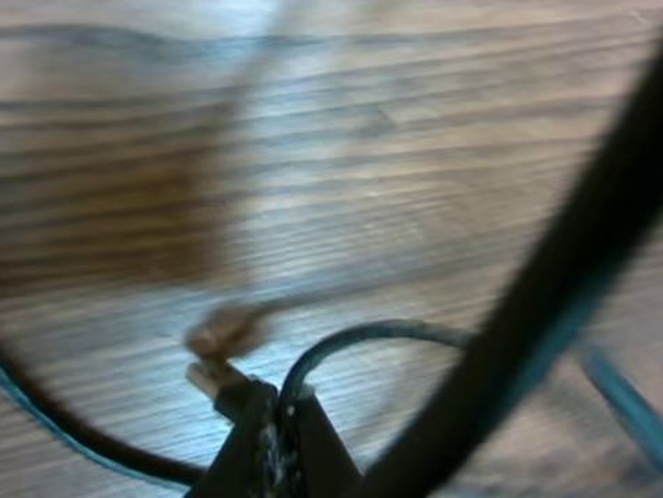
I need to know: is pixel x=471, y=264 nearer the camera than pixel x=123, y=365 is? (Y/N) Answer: N.
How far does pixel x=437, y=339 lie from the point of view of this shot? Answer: About 14.3cm.
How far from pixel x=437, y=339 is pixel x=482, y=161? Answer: About 5.5cm.
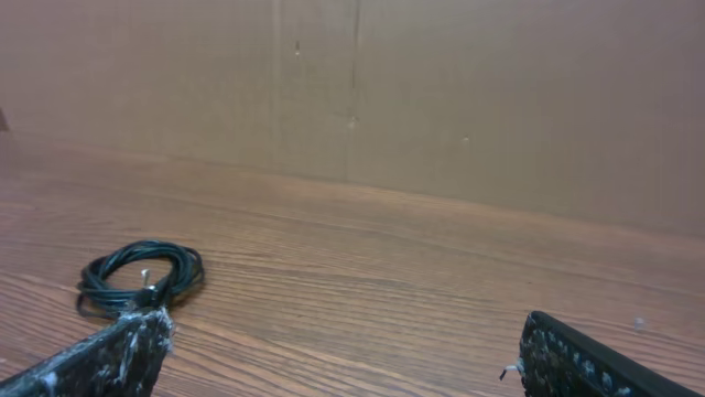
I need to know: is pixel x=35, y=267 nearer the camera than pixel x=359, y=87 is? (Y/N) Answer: Y.
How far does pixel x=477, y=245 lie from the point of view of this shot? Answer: About 49.0cm.
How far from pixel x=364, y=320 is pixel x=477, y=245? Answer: About 22.0cm.
